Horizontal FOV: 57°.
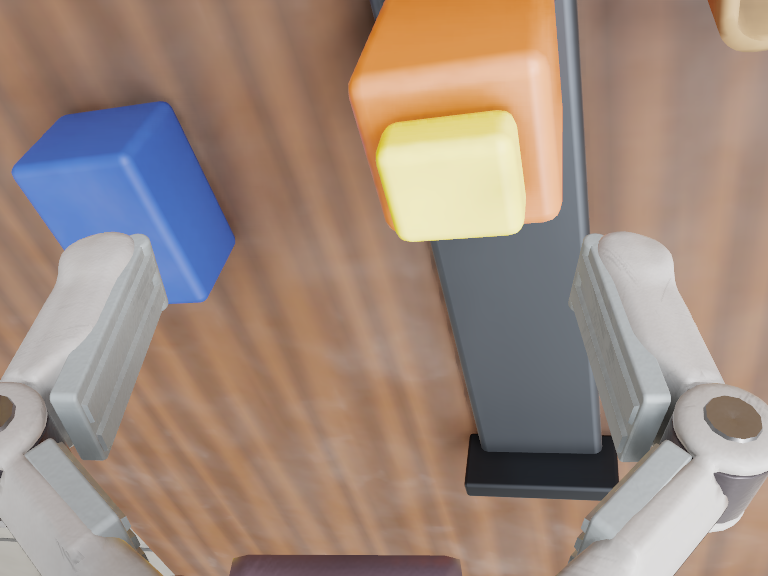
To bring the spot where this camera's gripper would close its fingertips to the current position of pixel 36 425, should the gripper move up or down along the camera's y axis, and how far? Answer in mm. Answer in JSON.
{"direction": "down", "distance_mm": 21}

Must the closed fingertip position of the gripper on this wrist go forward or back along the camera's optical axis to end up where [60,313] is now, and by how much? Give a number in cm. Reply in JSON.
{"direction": "back", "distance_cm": 2.0}

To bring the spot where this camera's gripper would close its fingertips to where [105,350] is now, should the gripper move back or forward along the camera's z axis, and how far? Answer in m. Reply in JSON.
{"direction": "back", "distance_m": 0.021}

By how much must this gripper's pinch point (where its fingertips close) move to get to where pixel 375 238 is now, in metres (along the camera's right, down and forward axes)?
(-0.001, -0.016, 0.170)

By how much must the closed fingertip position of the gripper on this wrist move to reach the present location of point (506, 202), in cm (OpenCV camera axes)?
(3.1, -1.5, 4.0)

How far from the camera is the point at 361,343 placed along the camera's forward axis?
1.109ft

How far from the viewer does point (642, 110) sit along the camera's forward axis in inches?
9.06

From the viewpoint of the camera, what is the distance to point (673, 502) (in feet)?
0.259

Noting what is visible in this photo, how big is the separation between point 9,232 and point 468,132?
26.0 centimetres

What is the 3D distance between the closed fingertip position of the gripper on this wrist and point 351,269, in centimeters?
18.5

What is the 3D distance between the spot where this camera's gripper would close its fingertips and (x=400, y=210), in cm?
5.0

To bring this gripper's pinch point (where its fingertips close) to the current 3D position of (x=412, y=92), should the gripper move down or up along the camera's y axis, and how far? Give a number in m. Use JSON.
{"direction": "up", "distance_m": 0.041}

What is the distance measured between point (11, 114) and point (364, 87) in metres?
0.184

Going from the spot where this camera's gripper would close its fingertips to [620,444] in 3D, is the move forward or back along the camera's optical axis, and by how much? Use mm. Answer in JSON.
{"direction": "back", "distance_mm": 23}

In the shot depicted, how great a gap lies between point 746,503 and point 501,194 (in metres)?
0.087

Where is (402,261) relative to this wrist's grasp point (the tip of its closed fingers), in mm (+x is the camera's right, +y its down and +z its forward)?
(11, -7, 176)

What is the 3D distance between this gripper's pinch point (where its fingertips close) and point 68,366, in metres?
0.049

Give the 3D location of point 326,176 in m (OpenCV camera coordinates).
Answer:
(-0.022, -0.043, 0.272)

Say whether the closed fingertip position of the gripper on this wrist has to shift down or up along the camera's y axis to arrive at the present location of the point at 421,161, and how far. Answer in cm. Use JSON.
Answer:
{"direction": "up", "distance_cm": 2.4}

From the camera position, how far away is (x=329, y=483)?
438 mm
